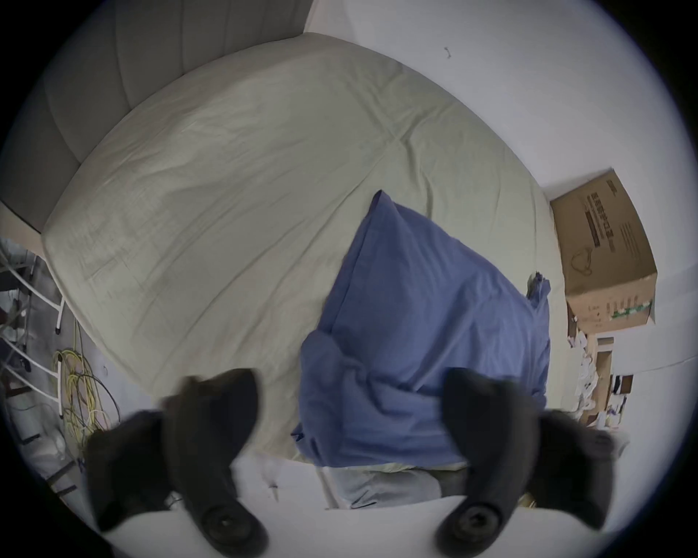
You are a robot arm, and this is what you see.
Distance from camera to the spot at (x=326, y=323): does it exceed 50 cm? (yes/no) no
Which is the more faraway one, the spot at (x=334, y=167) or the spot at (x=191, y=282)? spot at (x=334, y=167)
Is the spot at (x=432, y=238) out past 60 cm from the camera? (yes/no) no
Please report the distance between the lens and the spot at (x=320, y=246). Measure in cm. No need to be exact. 24
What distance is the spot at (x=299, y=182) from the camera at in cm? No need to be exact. 25
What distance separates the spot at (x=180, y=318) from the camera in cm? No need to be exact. 17
